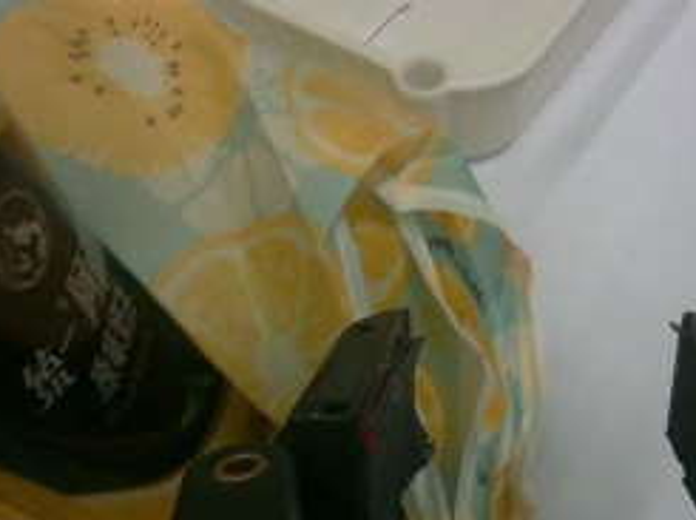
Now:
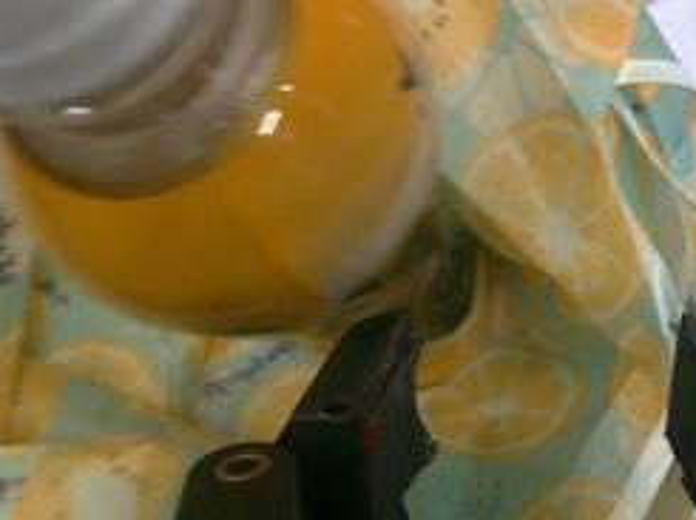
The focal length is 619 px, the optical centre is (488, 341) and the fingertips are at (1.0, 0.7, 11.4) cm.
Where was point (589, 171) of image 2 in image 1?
[318, 290]
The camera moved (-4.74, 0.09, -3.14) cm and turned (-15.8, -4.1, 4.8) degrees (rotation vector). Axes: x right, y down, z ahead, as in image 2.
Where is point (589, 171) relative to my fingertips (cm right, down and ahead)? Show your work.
Same point in image 1: (318, 290)
Lens distortion: small
Without the rotation = (318, 290) rotated by (15.8, 4.1, -4.8) degrees = (345, 126)
Parallax in x = 345 - 589 = -244 px
Pixels from centre = 345 - 488 = -143 px
Depth = (focal length * move right - pixels from centre * move ahead) / parallax = (619 * (-4.74) - (-143) * (-3.14)) / (-244) = (-2934.06 - 449.02) / (-244) = -3383.08 / (-244) = 13.9 cm
Right of the camera = (x - centre x) * depth / focal length = (589 - 488) * 13.9 / 619 = 2.3 cm
Down from the camera = (y - centre y) * depth / focal length = (171 - 341) * 13.9 / 619 = -3.8 cm
From the fingertips = (right, down, depth) - fingertips = (2.3, -3.8, 13.9) - (1.0, 0.7, 11.4) = (1.3, -4.5, 2.5) cm
Is that point where the fingertips would close? no
